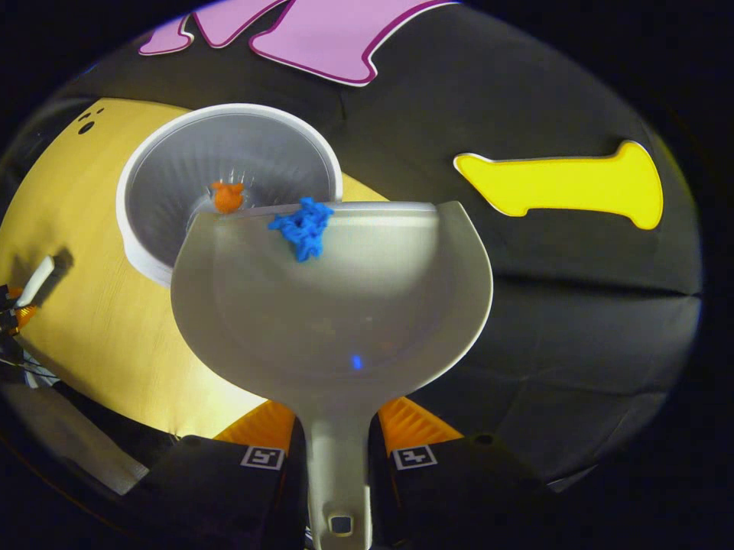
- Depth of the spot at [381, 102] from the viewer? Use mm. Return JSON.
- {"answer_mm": 212}
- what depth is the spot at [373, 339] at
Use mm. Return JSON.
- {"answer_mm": 156}
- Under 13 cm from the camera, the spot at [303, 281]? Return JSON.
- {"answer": false}
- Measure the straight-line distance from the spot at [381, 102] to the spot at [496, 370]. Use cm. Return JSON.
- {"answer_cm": 71.1}
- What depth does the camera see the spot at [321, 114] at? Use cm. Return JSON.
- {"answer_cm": 26.6}
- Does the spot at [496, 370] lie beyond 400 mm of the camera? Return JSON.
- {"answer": true}
